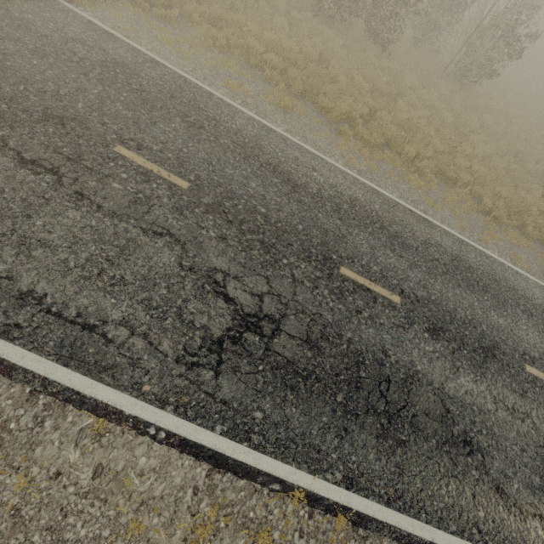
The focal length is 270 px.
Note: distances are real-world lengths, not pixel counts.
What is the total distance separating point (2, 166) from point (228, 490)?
228 inches

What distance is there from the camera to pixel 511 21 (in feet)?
45.9

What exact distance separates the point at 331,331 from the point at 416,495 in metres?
2.69

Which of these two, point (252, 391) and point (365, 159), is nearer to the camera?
point (252, 391)

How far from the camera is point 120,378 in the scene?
3.54m

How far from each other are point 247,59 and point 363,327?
9.50 meters

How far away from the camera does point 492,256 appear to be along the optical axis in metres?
8.39

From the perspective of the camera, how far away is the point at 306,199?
252 inches

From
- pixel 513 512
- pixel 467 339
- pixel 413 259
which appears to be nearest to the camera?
pixel 513 512

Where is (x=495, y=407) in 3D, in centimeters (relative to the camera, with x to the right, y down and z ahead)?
(442, 268, 538)

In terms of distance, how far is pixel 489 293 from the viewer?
7.20 m

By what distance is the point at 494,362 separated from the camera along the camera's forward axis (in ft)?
19.6

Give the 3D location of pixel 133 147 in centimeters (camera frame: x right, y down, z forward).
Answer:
(-269, -243, 530)

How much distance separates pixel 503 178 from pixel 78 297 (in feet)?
50.5

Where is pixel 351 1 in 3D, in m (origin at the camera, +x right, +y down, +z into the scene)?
(3.83, -13.06, 13.12)

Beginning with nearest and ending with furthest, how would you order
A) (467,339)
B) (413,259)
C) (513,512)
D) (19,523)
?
(19,523) → (513,512) → (467,339) → (413,259)

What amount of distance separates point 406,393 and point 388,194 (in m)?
5.56

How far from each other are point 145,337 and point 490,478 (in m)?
6.16

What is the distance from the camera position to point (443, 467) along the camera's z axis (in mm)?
4465

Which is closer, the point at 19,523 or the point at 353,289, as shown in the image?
the point at 19,523

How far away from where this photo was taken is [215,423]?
3.67 metres

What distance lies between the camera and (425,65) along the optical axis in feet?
51.1

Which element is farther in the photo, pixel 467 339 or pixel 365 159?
pixel 365 159
